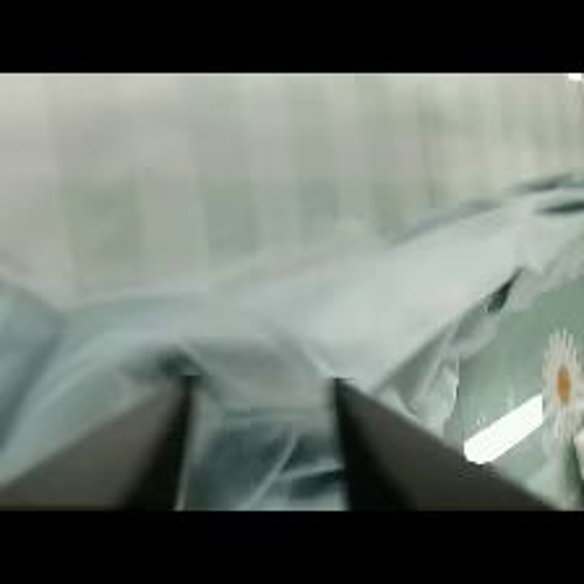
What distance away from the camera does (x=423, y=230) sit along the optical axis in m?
0.480

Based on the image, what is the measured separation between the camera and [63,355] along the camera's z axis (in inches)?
10.31

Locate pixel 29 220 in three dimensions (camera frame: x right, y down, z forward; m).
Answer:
(-0.099, -0.034, 0.256)

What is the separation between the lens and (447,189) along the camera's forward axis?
1.675 feet

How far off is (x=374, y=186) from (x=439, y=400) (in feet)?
0.569

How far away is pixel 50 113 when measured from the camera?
264mm

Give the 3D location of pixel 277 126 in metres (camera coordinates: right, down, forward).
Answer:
(0.004, -0.103, 0.367)

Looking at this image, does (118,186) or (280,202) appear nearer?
(118,186)

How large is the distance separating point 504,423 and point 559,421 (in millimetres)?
133

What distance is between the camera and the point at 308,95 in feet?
1.273

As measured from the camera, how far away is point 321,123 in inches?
15.61

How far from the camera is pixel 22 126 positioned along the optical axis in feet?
0.837

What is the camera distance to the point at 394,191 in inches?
17.92

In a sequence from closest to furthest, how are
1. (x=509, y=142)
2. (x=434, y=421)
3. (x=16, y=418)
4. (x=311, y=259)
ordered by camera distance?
(x=16, y=418), (x=311, y=259), (x=434, y=421), (x=509, y=142)

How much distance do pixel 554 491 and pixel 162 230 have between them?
1.711 feet

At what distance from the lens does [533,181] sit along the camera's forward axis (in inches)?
25.33

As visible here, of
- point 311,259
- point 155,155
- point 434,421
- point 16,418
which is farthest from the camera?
point 434,421

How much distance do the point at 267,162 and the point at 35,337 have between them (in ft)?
0.555

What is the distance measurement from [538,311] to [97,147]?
0.505 metres

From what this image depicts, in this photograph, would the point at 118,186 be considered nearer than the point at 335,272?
Yes

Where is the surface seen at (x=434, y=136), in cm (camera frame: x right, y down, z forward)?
(12.9, -13.2, 49.9)

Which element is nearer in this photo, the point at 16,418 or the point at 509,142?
the point at 16,418

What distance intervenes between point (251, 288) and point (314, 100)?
0.133 m
